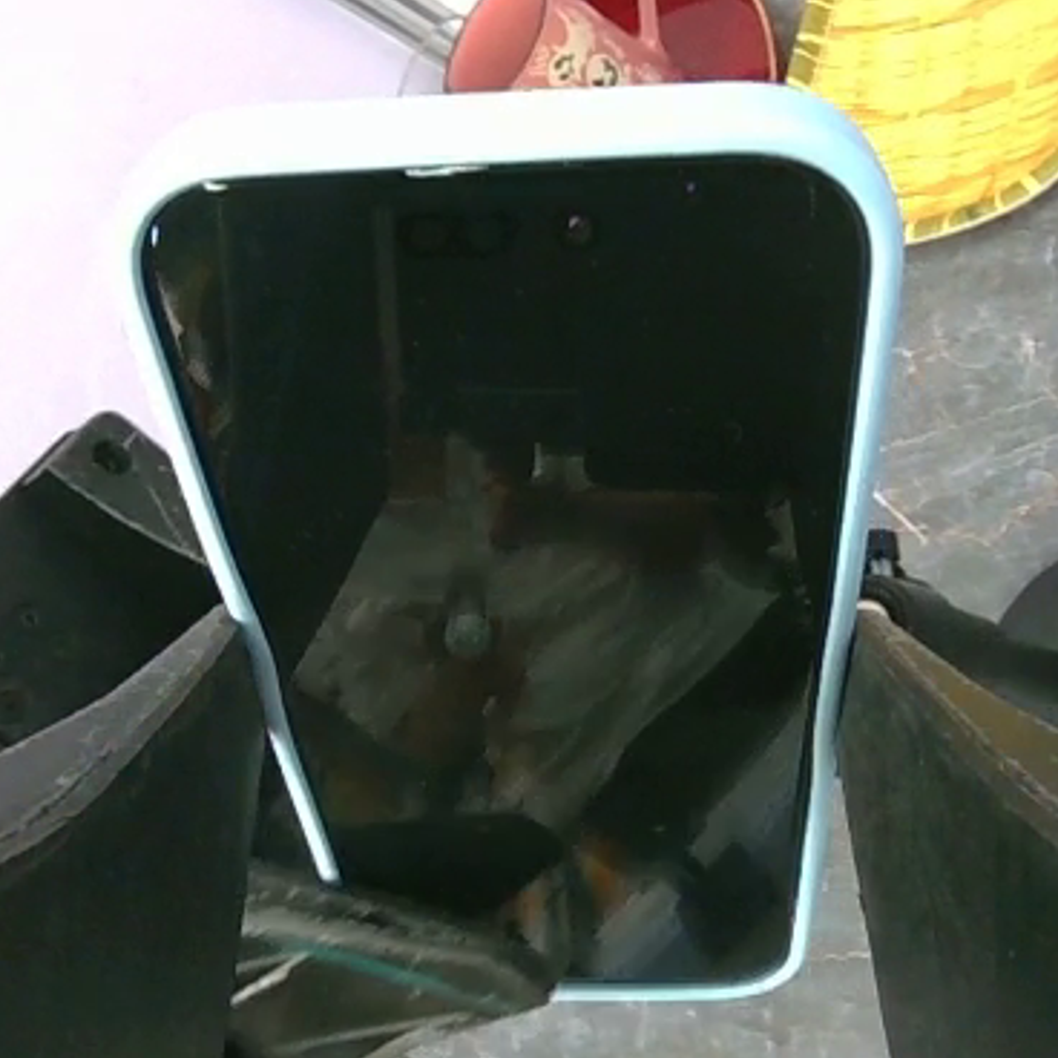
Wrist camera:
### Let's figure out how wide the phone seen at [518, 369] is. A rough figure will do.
The phone seen at [518, 369] is roughly 0.07 m across.

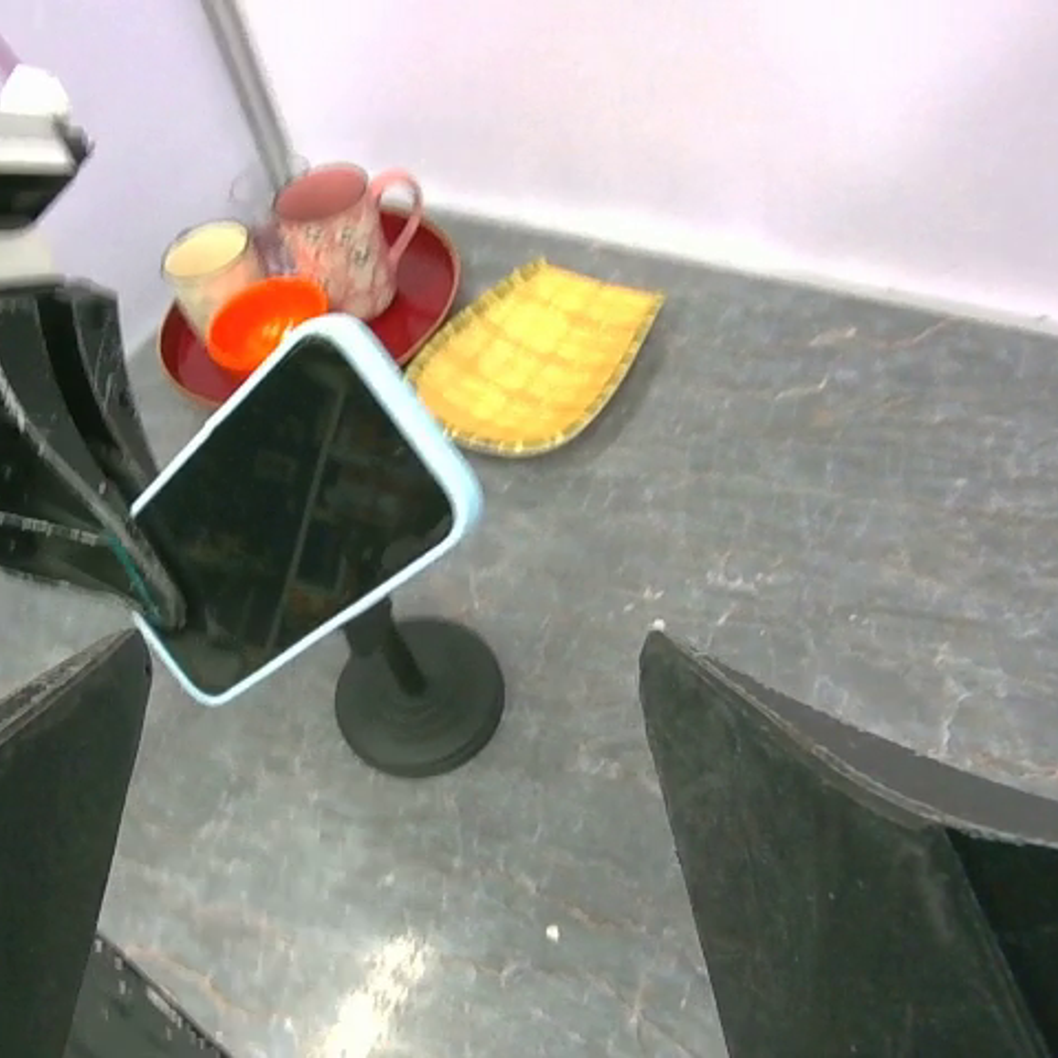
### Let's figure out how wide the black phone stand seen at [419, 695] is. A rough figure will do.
The black phone stand seen at [419, 695] is roughly 0.11 m across.

